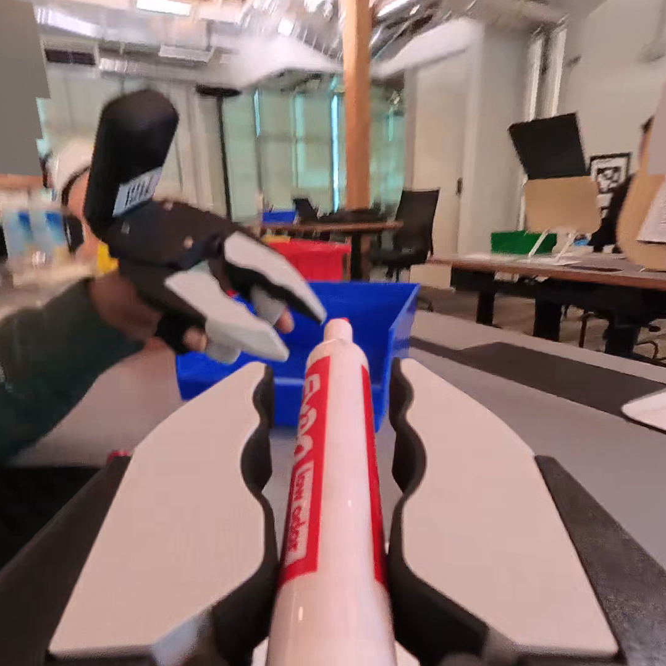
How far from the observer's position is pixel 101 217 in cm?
35.5

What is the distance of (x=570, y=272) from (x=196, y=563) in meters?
2.066

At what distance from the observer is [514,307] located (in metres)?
4.879

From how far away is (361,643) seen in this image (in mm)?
57

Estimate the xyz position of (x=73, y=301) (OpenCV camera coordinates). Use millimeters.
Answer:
(-192, -20, 376)

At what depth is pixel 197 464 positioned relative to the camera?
8.9 cm

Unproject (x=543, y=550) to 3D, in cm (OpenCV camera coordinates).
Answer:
(3.2, 3.3, 7.1)

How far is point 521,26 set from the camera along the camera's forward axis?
16.195ft

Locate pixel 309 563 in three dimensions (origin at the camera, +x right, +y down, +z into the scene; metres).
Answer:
(-0.003, 0.033, 0.068)

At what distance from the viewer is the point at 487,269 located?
220.6 cm

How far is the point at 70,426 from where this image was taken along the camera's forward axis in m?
0.503

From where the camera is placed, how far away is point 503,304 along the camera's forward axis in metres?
5.013

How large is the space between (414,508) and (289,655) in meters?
0.032

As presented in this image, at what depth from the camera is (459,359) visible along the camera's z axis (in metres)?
0.695
